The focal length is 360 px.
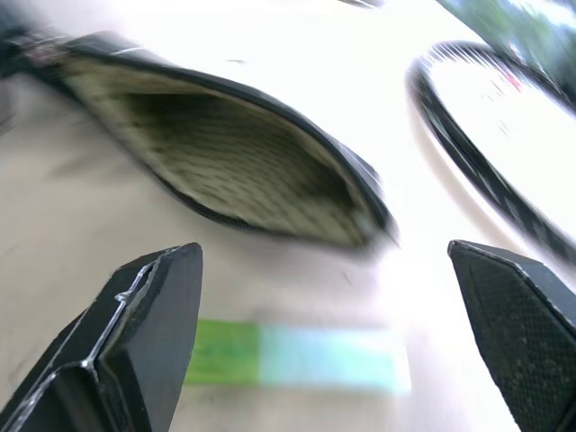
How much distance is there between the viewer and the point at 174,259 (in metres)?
0.080

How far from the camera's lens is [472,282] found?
3.44 inches

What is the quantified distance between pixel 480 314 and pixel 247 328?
73 mm

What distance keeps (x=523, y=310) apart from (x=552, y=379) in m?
0.012

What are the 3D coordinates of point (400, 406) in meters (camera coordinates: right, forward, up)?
(0.041, 0.123, -0.067)

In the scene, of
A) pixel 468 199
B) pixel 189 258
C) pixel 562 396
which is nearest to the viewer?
pixel 562 396

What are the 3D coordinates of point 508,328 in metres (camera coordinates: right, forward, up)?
(0.047, 0.074, -0.024)

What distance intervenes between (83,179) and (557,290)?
0.152 meters

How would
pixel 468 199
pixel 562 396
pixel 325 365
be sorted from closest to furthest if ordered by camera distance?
pixel 562 396
pixel 325 365
pixel 468 199

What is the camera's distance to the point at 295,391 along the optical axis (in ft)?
0.387

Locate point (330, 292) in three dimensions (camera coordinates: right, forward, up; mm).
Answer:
(19, 143, -31)

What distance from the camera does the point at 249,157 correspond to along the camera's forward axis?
14.2 cm

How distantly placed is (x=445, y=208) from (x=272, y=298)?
118mm

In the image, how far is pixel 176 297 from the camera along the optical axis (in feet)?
0.256

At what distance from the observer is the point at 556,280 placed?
0.067 metres

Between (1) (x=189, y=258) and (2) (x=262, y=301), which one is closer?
(1) (x=189, y=258)

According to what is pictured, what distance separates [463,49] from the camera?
12.04 inches

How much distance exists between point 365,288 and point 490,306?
72 mm

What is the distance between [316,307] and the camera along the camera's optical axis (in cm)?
13.7

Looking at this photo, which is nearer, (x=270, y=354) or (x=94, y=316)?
(x=94, y=316)

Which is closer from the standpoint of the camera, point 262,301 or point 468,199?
point 262,301

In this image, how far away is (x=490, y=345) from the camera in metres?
0.081

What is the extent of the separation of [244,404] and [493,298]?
80 mm
